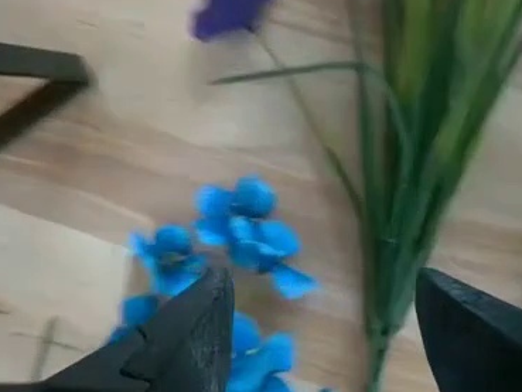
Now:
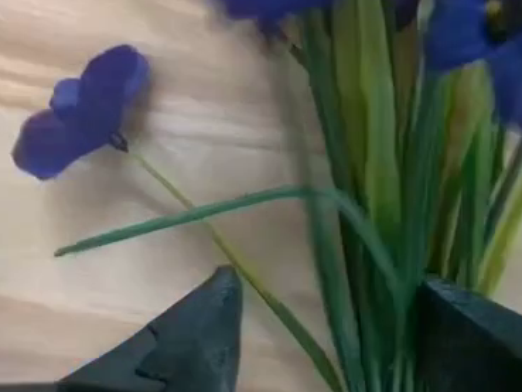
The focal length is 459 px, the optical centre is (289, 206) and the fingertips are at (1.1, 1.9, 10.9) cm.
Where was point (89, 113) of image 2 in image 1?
[236, 2]
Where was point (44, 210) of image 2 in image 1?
[188, 66]
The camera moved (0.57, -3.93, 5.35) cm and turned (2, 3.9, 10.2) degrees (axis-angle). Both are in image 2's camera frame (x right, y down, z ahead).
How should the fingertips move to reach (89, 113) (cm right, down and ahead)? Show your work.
In image 1: (236, 2)
Lens distortion: small
Without the rotation = (236, 2) rotated by (-2, -3.9, -10.2) degrees = (171, 34)
Parallax in x = 171 − 89 = 82 px
Pixels from centre = 171 − 289 = -118 px
Depth = (focal length × move right − pixels from centre × move ahead) ÷ parallax = (459 × 0.57 − (-118) × 5.35) ÷ 82 = (261.63 − (-631.3)) ÷ 82 = 892.93 ÷ 82 = 10.9 cm
Right of the camera = (x − centre x) × depth ÷ focal length = (89 − 289) × 10.9 ÷ 459 = -4.7 cm
Down from the camera = (y − centre y) × depth ÷ focal length = (113 − 206) × 10.9 ÷ 459 = -2.2 cm
From the fingertips = (right, down, depth) − fingertips = (-4.7, -2.2, 10.9) − (1.1, 1.9, 10.9) = (-5.8, -4.1, 0.0) cm
Between the fingers? no
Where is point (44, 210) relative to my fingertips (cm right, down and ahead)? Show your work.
In image 1: (188, 66)
Lens distortion: small
Without the rotation = (188, 66) rotated by (-2, -3.9, -10.2) degrees = (134, 104)
Parallax in y = 104 − 210 = -106 px
Pixels from centre = 104 − 206 = -102 px
Depth = (focal length × move down − pixels from centre × move ahead) ÷ parallax = (459 × (-3.93) − (-102) × 5.35) ÷ (-106) = (-1803.87 − (-545.7)) ÷ (-106) = -1258.17 ÷ (-106) = 11.9 cm
Right of the camera = (x − centre x) × depth ÷ focal length = (44 − 289) × 11.9 ÷ 459 = -6.4 cm
Down from the camera = (y − centre y) × depth ÷ focal length = (210 − 206) × 11.9 ÷ 459 = 0.1 cm
From the fingertips = (right, down, depth) − fingertips = (-6.4, 0.1, 11.9) − (1.1, 1.9, 10.9) = (-7.5, -1.8, 1.0) cm
Between the fingers? no
